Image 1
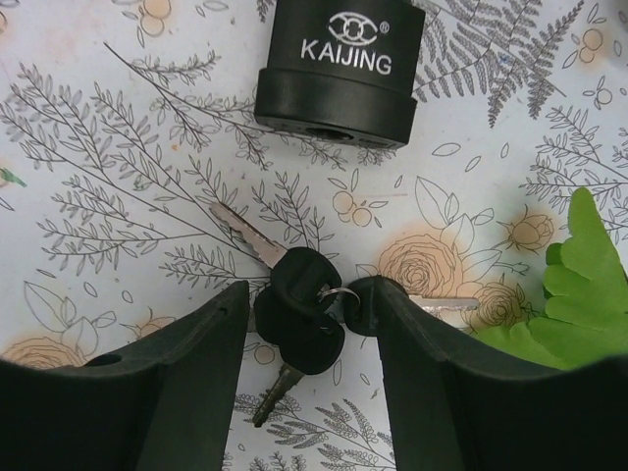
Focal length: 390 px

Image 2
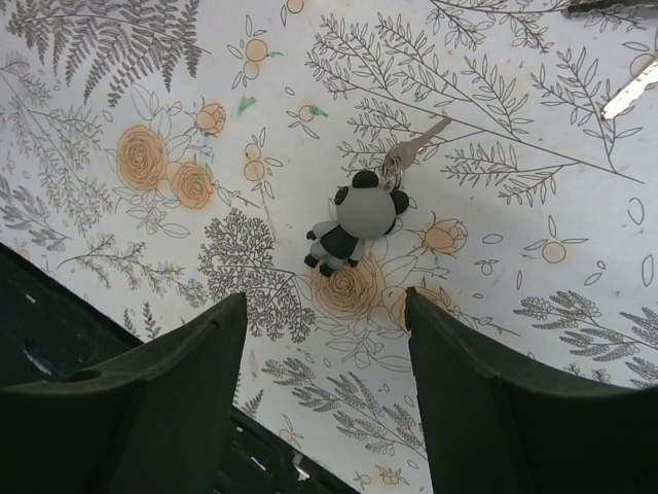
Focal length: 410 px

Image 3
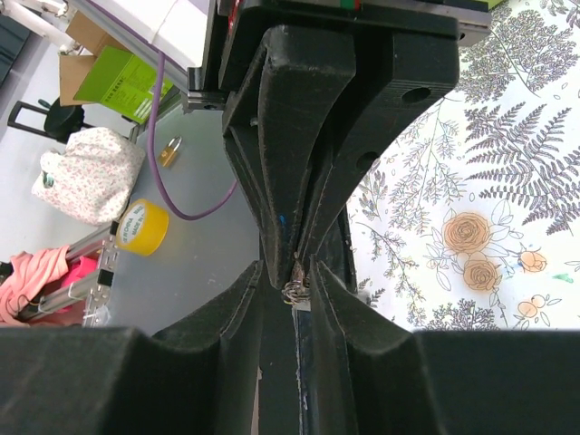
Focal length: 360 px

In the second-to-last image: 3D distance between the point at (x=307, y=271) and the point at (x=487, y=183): 99 millimetres.
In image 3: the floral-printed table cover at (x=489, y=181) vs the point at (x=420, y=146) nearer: The floral-printed table cover at (x=489, y=181).
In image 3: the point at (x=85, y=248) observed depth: 788 millimetres.
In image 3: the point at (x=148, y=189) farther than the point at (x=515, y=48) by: 389 millimetres.
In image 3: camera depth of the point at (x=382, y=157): 412 millimetres.
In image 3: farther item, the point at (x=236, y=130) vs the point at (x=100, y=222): The point at (x=100, y=222).
